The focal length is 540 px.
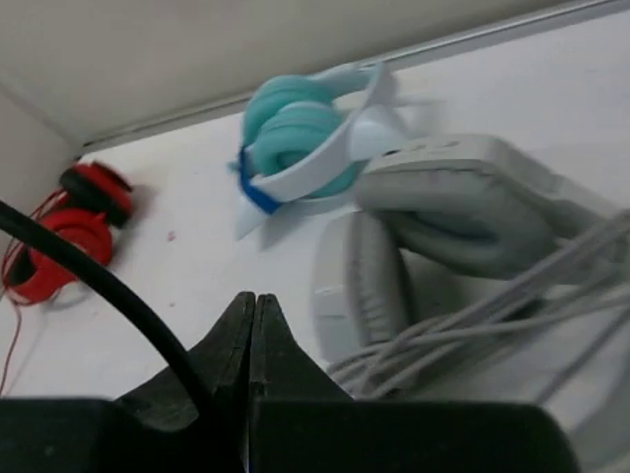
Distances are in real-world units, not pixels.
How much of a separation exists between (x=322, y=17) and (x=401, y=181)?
0.307 meters

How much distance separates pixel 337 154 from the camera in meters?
0.417

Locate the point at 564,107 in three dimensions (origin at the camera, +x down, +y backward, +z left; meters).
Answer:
(-0.090, -0.390, -0.174)

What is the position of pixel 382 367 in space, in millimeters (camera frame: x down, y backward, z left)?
(65, -273, -33)

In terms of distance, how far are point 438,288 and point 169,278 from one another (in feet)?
0.931

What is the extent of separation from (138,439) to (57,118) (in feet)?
3.157

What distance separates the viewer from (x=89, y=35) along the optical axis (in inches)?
26.49

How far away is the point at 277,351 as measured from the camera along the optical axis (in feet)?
0.324

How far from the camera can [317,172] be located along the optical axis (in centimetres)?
42.5

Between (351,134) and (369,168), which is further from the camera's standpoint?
(351,134)

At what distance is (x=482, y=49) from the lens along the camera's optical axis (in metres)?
0.467

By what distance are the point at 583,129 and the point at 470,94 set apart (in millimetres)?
101

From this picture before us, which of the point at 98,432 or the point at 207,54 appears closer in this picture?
the point at 98,432

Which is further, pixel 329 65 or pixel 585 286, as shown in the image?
pixel 329 65

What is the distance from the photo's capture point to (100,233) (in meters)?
0.582

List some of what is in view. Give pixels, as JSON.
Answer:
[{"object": "cable", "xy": [2, 220]}]

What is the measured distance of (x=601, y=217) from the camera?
0.277 m

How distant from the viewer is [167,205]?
611 millimetres
